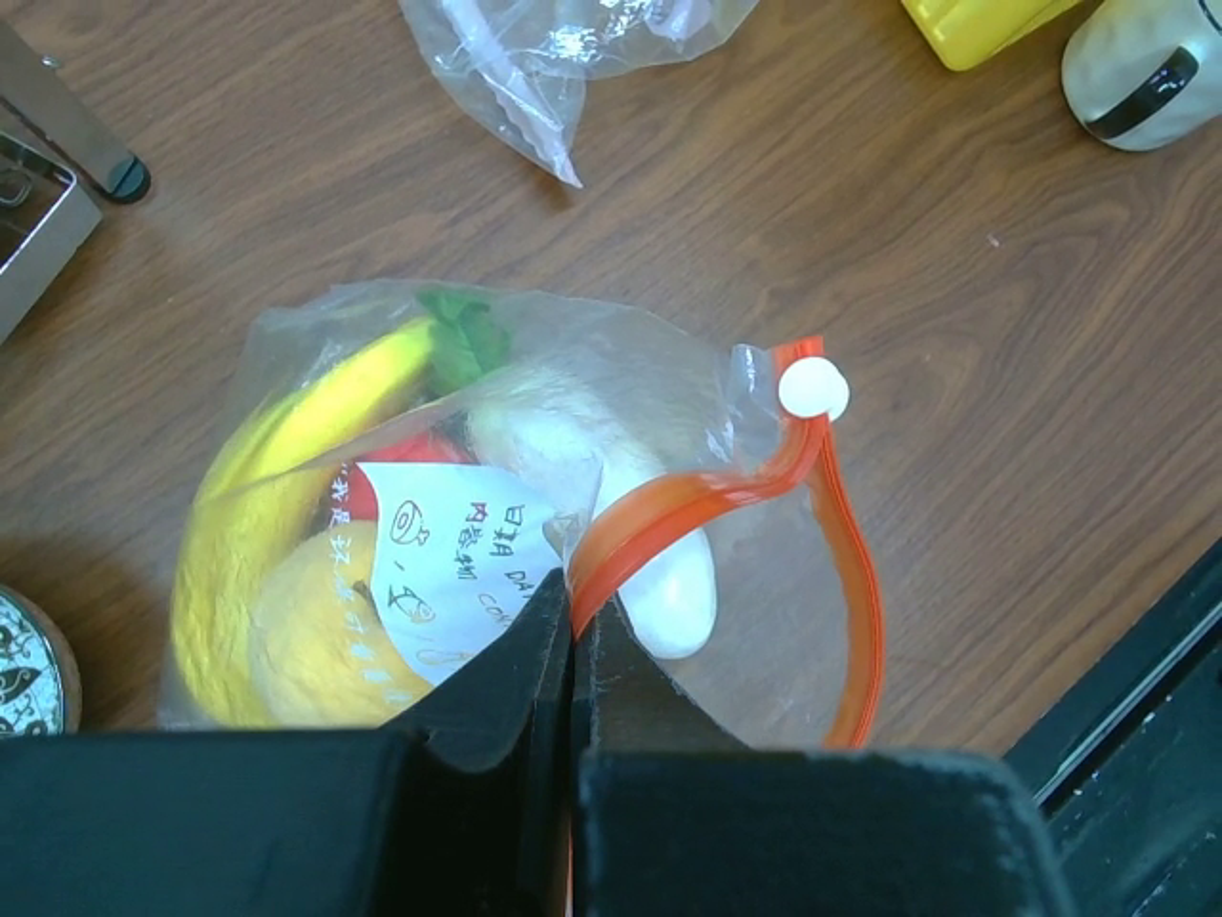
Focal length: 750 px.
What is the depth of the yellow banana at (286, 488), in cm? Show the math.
Actual span ≈ 12.5 cm
Endpoints: (195, 699), (342, 361)
Span in the image = sqrt((342 - 195)^2 + (699 - 361)^2) = 369 px
Distance = focal length * actual span / span in the image = 750 * 12.5 / 369 = 25.4 cm
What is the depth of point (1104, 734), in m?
0.38
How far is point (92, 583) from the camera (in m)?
0.31
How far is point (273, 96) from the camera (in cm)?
34.2
